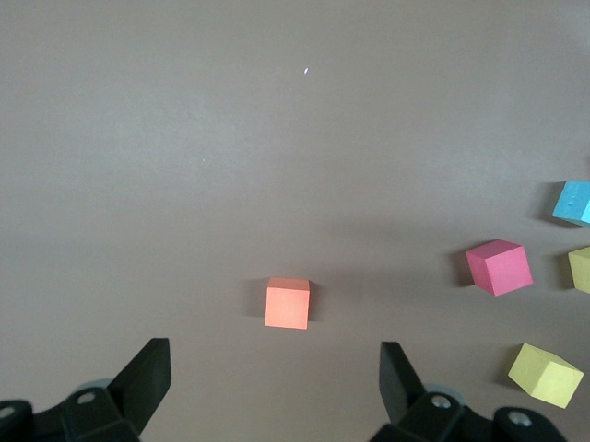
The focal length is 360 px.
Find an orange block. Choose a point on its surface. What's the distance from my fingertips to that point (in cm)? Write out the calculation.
Where the fingertips would meet: pixel (275, 359), depth ≈ 16.4 cm
Orange block: pixel (288, 295), depth ≈ 52.4 cm
Ahead = object depth − fingertip depth = 52.4 − 16.4 = 36.0 cm
Right of the fingertips ≈ -0.4 cm
Down from the fingertips ≈ 4.1 cm
Distance = √(ahead² + right² + down²) = √(36.0² + (-0.4)² + 4.1²) = 36.2 cm
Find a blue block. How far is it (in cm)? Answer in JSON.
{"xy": [572, 207], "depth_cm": 53.5}
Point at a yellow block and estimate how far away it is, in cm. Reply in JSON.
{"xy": [541, 373], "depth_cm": 54.5}
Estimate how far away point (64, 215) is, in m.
0.57
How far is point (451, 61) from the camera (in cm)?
54.1
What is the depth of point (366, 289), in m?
0.58
